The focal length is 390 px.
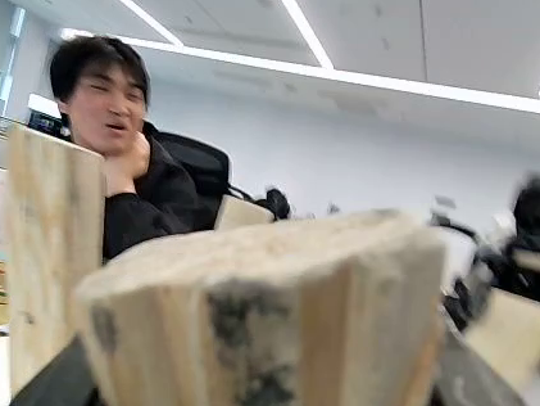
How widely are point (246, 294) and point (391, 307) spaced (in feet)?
0.066

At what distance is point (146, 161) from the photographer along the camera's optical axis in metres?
0.882

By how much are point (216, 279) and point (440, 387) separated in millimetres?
38

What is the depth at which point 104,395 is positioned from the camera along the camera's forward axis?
0.057 metres

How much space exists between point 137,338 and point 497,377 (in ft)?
0.188

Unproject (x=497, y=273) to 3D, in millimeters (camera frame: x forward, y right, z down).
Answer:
(304, 175, 55)

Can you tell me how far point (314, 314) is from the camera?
51 millimetres

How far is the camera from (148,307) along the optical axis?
0.176 ft

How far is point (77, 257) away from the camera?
0.457 ft

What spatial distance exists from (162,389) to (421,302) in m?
0.040

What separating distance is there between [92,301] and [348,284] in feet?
0.123

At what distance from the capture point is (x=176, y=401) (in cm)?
5.5

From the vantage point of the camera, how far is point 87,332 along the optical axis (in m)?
0.057

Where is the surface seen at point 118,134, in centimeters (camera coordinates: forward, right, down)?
(82.9, -32.1, -14.4)

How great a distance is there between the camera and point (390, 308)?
53 millimetres

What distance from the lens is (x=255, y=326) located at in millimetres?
51

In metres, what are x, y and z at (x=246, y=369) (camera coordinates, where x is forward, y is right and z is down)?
(0.053, -0.003, 0.024)
